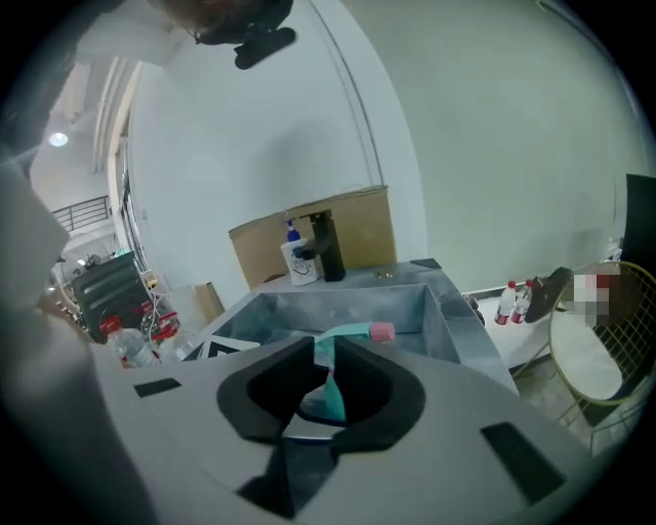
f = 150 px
depth check: the spot at [339, 295] vs the cardboard box near [359, 231], which is farther
Answer in a sentence.

In this photo, of the spot at [339, 295] and the cardboard box near [359, 231], the more distant one is the cardboard box near [359, 231].

Is the spot at [268, 239] further back in the scene than the spot at [308, 361]?

Yes.

distance from the spot at [195, 215] to the cardboard box near [359, 231] (cm)? A rough figure will do. Answer in a sentence.

The spot at [195, 215] and the cardboard box near [359, 231] are 82 centimeters apart.

How far off is the spot at [235, 270] from whoever took this picture (cm)? A rough figure will do. Answer in a sentence.

The spot at [235, 270] is at a depth of 68 centimeters.

Report the point-to-point distance between the spot at [308, 361] and the spot at [339, 295]. I need it in cm. A rough figure will do. Answer in a sentence.

The spot at [339, 295] lies at a distance from the spot at [308, 361] of about 25 centimeters.

Give the range difference of the spot at [445, 263] relative to the spot at [300, 164]. I need it in cm. A rough figure will do. Answer in a sentence.

The depth of the spot at [445, 263] exceeds that of the spot at [300, 164] by 10 centimeters.

Check whether the distance from the camera to the spot at [195, 215] exceeds 50 centimeters.

Yes.

If I drew a straight line from the spot at [445, 263] to the spot at [300, 164], how long would it be (cm)? A rough figure will do. Answer in a sentence.

The distance separating the spot at [445, 263] and the spot at [300, 164] is roughly 63 centimeters.

